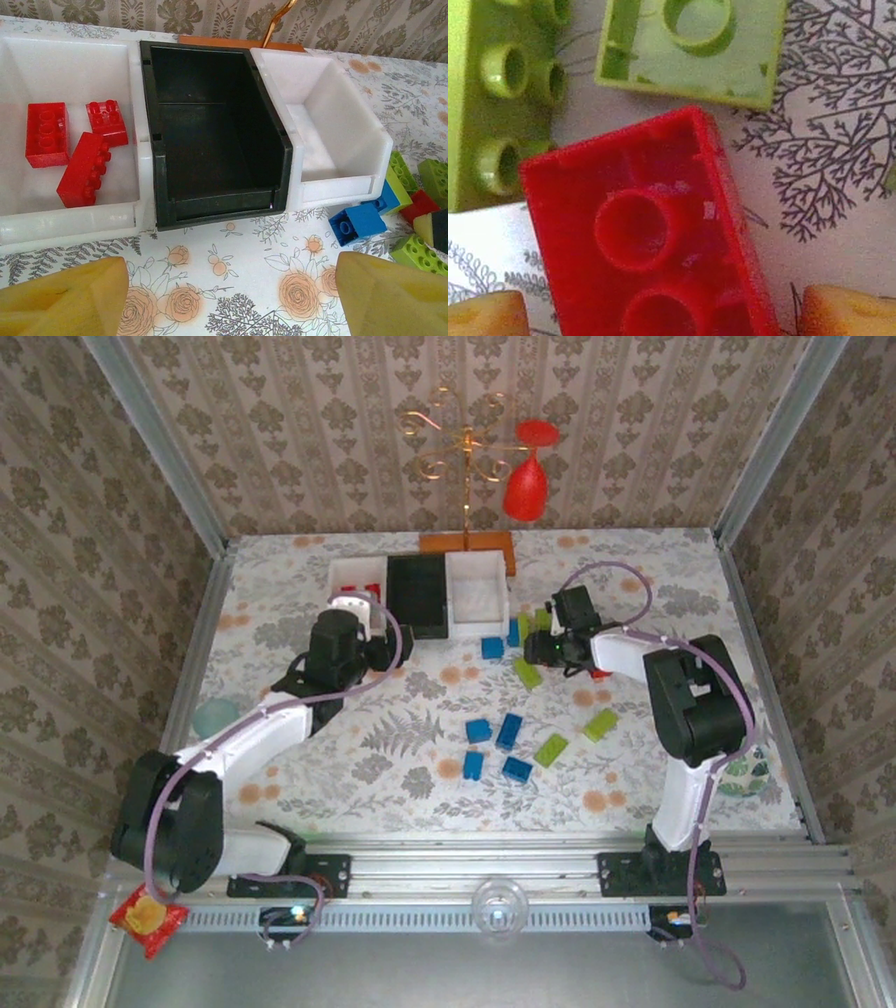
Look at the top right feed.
[request] The upturned red lego at pixel <655, 262> — depth?
[reply] 7.9 cm.
[request] How much distance separates the camera from point <832, 235>?
[reply] 9.7 cm.
[request] is point <515, 254> further away than 20 cm from cam
Return a boolean.
[reply] False
[request] Tell me the distance from the camera to point <764, 205>.
[reply] 10.0 cm.
[request] Depth to point <720, 134>, please.
[reply] 9.9 cm.
[request] How far away does point <562, 104> sit from the point where this was shot?
[reply] 10.8 cm.
[request] What distance separates point <713, 36> from the camera?
[reply] 8.8 cm.
[request] How far is point <764, 205> to the upturned red lego at pixel <655, 262>?
[reply] 3.0 cm.
